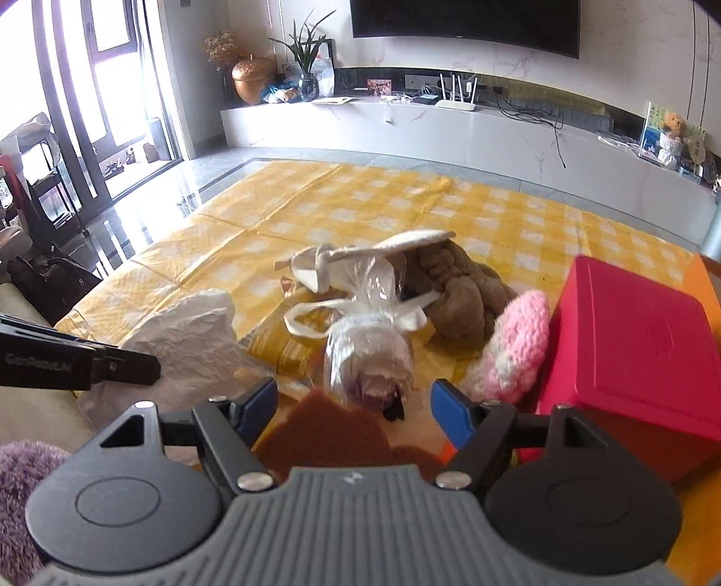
Q1. what's the real distance the low white TV bench at column 451, row 130 to pixel column 279, row 79
No need to be exact.
A1. 1.3 m

Q2. please estimate depth for pixel column 166, row 131
No need to be exact.
A2. 2.1 m

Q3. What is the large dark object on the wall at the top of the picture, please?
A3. A television screen

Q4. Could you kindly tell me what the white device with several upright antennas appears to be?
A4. A Wi-Fi router

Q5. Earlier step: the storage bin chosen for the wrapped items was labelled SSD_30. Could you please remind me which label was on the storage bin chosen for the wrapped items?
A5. SSD_30

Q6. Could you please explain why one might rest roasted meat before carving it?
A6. Resting helps the meat keep more of its juices when it is cut.

Q7. Give me the range from the camera to pixel column 554, row 125. No need to be exact.
A7. 1.3 m

Q8. Would you say the low white TV bench at column 451, row 130 is behind the brown plush at column 455, row 288, depth-wise, from the camera's view?
A8. yes

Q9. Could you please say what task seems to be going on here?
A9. Sorting or packing items on a table

